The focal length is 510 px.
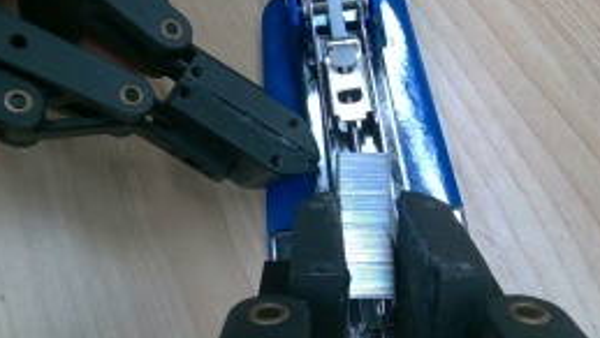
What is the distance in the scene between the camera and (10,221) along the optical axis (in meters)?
0.168

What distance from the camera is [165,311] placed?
0.150 meters

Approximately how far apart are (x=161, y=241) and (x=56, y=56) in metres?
0.068

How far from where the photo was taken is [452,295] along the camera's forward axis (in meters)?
0.070

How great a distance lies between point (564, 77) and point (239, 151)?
111 mm

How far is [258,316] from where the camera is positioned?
6.6 centimetres

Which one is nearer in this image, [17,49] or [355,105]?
[17,49]

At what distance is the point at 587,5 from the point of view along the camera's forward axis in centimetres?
17.1

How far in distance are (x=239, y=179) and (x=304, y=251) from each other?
0.062 metres

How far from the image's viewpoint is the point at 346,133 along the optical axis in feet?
0.436

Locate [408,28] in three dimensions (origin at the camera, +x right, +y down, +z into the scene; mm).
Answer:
(35, -45, 164)

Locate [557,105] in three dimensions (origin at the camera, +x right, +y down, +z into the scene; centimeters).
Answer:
(8.3, -2.0, 15.9)

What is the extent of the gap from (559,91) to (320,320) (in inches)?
5.09

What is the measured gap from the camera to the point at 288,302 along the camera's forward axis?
68 mm

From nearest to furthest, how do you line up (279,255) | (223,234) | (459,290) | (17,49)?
(459,290) < (17,49) < (279,255) < (223,234)

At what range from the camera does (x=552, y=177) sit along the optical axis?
0.150m

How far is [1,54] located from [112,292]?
0.257 feet

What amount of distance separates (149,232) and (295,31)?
77 millimetres

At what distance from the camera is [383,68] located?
141 mm

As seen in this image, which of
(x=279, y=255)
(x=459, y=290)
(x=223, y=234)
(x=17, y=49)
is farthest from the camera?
(x=223, y=234)

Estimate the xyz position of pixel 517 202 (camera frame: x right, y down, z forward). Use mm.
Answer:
(66, 10, 149)

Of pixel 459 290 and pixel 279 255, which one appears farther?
pixel 279 255

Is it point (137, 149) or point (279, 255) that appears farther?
point (137, 149)
